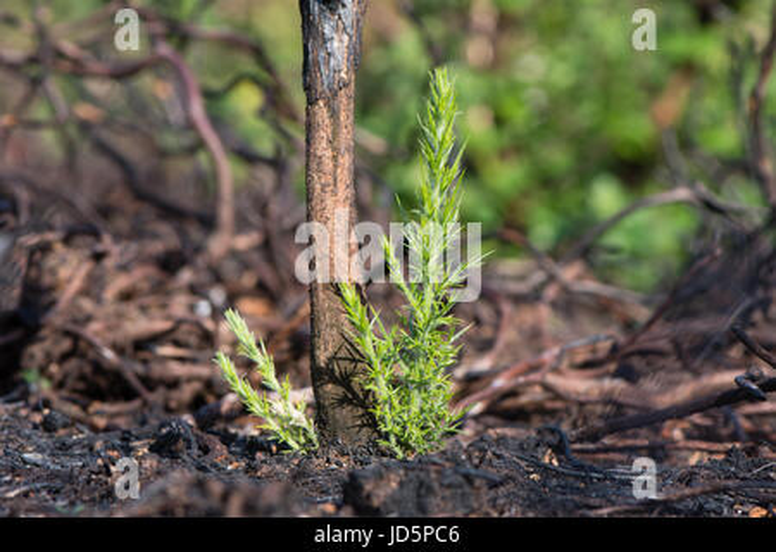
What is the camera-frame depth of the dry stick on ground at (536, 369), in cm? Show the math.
Edges: (460, 408), (608, 333)
Real size across the line of sight ≈ 8.1 cm
Apparent size = sqrt((608 - 460)^2 + (408 - 333)^2) = 166 px
Focal length ≈ 2310 px
Depth = focal length * real size / apparent size = 2310 * 8.1 / 166 = 112.7 cm
